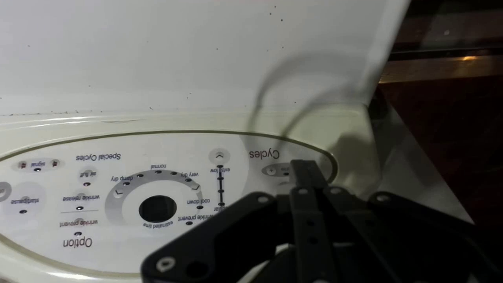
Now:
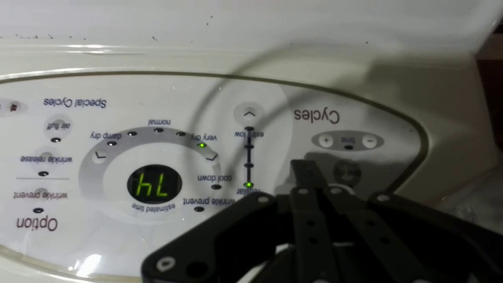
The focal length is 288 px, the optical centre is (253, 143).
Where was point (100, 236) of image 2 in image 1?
[122, 247]
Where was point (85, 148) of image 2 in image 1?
[108, 188]
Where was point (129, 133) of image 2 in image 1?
[138, 175]
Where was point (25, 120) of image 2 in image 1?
[64, 172]
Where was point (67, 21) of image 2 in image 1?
[90, 101]
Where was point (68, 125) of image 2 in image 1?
[95, 173]
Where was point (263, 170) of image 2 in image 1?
[230, 194]
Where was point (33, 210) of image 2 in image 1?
[74, 234]
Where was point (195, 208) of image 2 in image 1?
[186, 223]
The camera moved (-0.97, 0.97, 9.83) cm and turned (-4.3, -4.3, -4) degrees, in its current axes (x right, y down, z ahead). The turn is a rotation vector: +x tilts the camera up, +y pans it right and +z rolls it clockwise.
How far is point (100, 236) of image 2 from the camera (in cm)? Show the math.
Same point in image 1: (122, 247)
Lens distortion: small
Corrected for the turn = (122, 247) rotated by (4.3, 4.3, 4) degrees = (144, 212)
Parallax in x = 144 − 100 = 44 px
Pixels from centre = 144 − 253 = -109 px
Depth = (focal length × move right − pixels from centre × move ahead) ÷ parallax = (288 × (-0.97) − (-109) × 9.83) ÷ 44 = (-279.36 − (-1071.47)) ÷ 44 = 792.11 ÷ 44 = 18.0 cm
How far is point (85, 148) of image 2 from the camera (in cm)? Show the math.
Same point in image 1: (108, 188)
Lens distortion: small
Corrected for the turn = (108, 188) rotated by (4.3, 4.3, 4) degrees = (133, 156)
Parallax in x = 133 − 85 = 48 px
Pixels from centre = 133 − 253 = -120 px
Depth = (focal length × move right − pixels from centre × move ahead) ÷ parallax = (288 × (-0.97) − (-120) × 9.83) ÷ 48 = (-279.36 − (-1179.6)) ÷ 48 = 900.24 ÷ 48 = 18.8 cm
